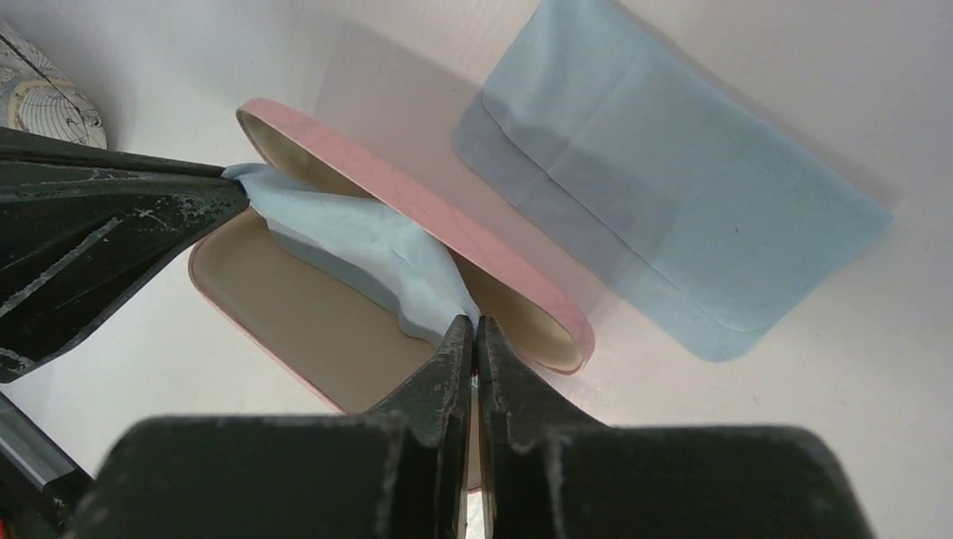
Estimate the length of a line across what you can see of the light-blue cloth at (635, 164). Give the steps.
Real span ≈ 13.7 cm
Endpoints: (500, 62), (805, 293)
Span in pixels = √((805 - 500)² + (293 - 62)²) = 383 px
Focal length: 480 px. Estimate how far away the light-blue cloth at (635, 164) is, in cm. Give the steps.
Depth = focal length · real span / span in pixels = 480 · 13.7 / 383 = 17.2 cm
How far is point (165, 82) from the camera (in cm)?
25.5
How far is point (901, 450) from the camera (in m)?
0.157
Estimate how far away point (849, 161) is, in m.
0.151
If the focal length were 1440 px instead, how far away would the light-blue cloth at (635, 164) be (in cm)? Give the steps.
Depth = focal length · real span / span in pixels = 1440 · 13.7 / 383 = 51.5 cm
